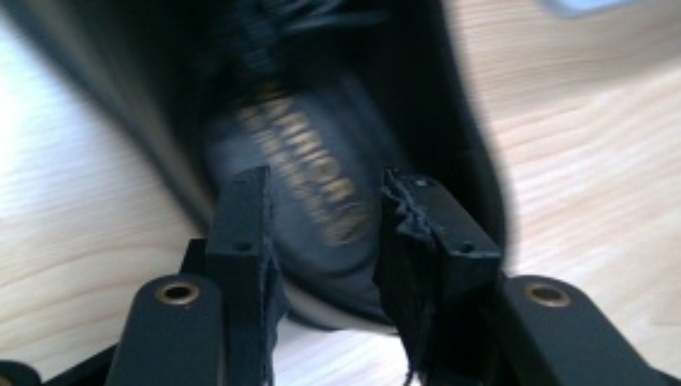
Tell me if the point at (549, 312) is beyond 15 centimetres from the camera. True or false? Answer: False
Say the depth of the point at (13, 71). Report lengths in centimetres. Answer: 17.9 centimetres
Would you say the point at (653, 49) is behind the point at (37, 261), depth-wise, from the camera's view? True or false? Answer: True
